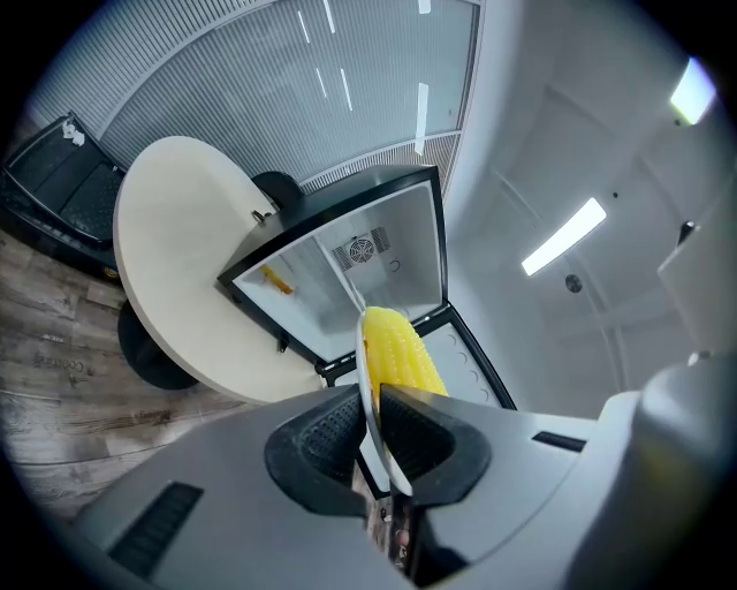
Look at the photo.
### From where this photo was taken, how far away is point (339, 144)?
897 mm

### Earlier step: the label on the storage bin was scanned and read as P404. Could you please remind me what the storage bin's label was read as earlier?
It was read as P404.

### What depth does the camera see the corn located at (397, 350) at?
116 mm

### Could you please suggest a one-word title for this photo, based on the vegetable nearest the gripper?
Corn

### Ranking point (471, 288) and point (230, 246) by distance from the camera, which comes out farther?
Point (471, 288)

### Is point (432, 341) farther from the camera than point (513, 193)?
No

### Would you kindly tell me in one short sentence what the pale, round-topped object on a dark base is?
It is a table.

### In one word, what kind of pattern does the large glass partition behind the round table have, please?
Striped

